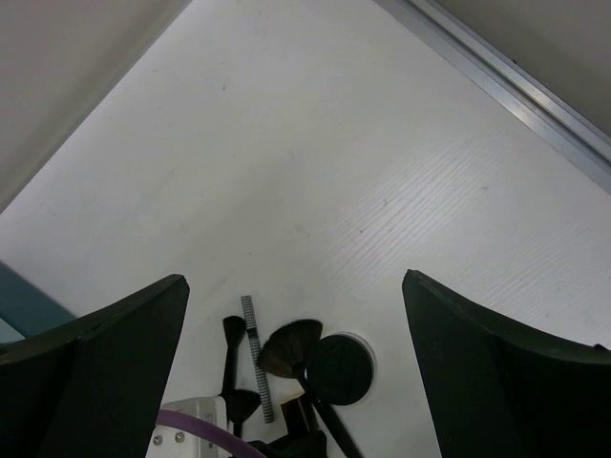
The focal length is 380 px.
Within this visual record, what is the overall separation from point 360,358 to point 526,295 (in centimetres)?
15.4

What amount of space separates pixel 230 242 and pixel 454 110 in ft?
0.890

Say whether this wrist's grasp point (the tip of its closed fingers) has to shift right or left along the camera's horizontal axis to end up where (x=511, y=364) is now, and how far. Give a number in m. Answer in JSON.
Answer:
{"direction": "right", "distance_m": 0.043}

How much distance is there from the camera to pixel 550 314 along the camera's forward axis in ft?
1.036

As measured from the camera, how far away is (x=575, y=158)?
0.333m

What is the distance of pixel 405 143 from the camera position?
0.377 metres

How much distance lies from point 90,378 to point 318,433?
0.989 feet

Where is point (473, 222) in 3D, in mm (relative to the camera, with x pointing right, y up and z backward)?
(152, 8, -346)

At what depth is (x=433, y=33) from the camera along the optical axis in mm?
395

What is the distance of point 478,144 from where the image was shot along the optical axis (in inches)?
13.96

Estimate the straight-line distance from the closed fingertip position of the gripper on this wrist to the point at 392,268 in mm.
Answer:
232

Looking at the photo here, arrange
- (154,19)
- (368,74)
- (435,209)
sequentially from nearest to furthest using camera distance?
(435,209), (368,74), (154,19)

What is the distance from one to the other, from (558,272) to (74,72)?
0.602 m

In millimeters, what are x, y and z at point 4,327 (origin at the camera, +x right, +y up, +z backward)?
(-321, -102, -396)

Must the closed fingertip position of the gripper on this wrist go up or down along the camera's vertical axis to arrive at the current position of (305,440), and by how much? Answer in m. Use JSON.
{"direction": "down", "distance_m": 0.159}

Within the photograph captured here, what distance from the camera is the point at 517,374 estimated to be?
0.221ft

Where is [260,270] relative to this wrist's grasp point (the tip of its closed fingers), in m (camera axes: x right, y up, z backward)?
(-0.046, -0.022, -0.259)

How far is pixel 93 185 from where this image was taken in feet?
1.654

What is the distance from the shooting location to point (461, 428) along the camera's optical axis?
9.4 centimetres

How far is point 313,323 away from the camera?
378 mm

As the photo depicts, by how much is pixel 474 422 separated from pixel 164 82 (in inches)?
20.52

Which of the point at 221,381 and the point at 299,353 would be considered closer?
the point at 299,353

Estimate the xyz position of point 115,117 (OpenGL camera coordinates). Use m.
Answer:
(-0.260, 0.155, -0.508)

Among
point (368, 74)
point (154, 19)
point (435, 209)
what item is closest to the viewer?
point (435, 209)

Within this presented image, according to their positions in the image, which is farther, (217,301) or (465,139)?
(217,301)

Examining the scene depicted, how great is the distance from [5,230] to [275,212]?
1.413 feet
